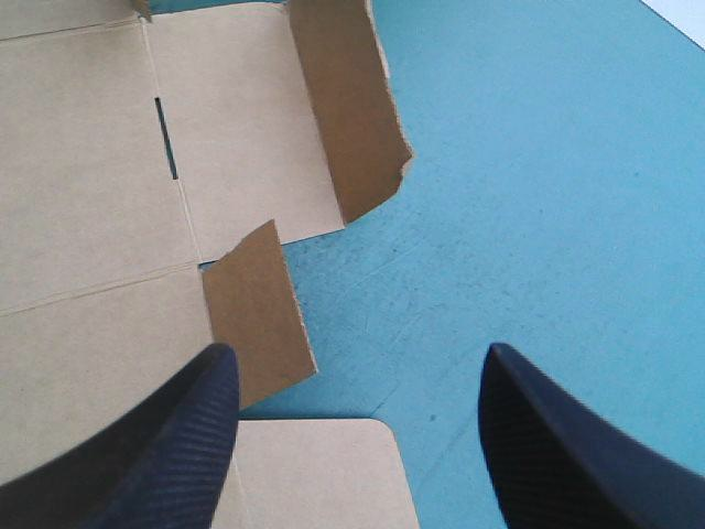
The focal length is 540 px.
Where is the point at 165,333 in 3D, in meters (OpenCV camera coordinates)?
(-0.117, 0.059, 0.345)

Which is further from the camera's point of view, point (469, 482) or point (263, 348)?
point (469, 482)

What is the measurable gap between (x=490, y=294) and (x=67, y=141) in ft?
1.004

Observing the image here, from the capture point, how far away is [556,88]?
435 millimetres

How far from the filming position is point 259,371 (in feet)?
1.013

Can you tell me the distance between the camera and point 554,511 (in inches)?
3.28

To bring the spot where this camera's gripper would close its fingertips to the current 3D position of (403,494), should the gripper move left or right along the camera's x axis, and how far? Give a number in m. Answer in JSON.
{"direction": "right", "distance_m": 0.032}

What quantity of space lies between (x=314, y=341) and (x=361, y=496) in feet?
0.331

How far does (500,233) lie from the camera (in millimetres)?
402

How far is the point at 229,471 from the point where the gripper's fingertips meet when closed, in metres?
0.250

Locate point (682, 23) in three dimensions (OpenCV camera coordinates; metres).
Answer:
(0.283, -0.185, 0.470)

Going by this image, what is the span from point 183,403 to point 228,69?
33.9 centimetres

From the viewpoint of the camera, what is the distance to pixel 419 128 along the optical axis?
40.8cm

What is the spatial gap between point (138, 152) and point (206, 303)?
11.2cm

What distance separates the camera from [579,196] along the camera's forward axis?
41.9 centimetres

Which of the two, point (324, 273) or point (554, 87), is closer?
point (324, 273)

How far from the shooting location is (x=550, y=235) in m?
0.408

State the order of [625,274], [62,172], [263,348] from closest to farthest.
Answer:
[263,348] → [62,172] → [625,274]

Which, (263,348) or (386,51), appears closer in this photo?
(263,348)

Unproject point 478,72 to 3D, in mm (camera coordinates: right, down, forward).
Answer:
(99, -130, 427)

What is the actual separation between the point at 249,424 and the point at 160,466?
0.278m

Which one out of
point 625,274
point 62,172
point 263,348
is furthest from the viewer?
point 625,274

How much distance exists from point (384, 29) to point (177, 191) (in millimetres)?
199

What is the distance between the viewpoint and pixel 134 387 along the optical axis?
0.336m

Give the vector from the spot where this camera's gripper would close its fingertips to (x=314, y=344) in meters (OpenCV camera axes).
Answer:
(-0.026, 0.038, 0.241)

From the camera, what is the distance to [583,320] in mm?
399

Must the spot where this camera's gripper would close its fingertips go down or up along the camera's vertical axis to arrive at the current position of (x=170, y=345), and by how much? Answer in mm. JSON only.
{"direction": "down", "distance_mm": 35}
